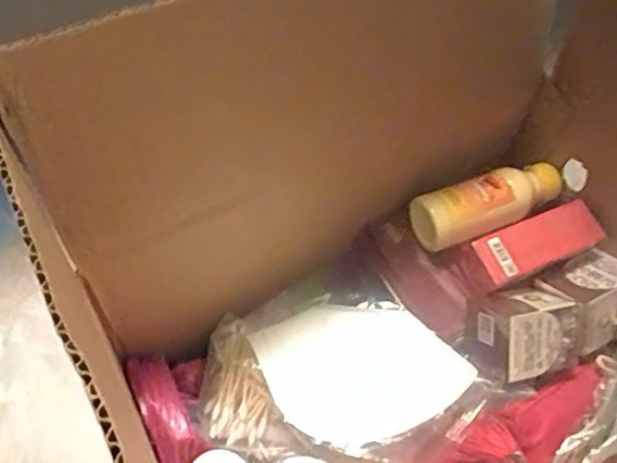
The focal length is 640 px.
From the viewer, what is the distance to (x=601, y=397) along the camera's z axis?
41.0cm

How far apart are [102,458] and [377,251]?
0.939ft

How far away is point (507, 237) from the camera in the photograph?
17.19 inches

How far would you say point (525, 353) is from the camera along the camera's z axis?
406 millimetres

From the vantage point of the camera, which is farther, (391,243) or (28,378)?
(28,378)

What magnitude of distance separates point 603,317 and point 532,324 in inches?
2.66

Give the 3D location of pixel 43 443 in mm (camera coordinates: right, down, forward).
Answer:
(-222, 179, 535)

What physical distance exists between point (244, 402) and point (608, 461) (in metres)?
0.23

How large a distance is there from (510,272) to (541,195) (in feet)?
0.25

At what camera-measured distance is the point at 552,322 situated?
1.357 feet

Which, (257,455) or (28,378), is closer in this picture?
(257,455)

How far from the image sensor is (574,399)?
1.395 ft

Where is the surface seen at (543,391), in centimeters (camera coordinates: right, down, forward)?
(15.6, 10.6, 42.2)

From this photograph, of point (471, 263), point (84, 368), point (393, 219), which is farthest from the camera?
point (393, 219)

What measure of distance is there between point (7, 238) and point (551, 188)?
0.54m

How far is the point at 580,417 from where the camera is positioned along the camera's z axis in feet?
1.36

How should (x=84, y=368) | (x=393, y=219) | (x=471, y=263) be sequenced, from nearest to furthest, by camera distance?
(x=84, y=368) → (x=471, y=263) → (x=393, y=219)

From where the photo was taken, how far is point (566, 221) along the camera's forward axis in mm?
440

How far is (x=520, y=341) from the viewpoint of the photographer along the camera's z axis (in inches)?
15.92

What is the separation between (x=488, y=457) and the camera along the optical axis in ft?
1.30

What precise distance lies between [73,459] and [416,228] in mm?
340

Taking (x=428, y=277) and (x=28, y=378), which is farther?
(x=28, y=378)

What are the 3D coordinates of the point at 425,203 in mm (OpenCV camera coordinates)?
(83, -20, 453)
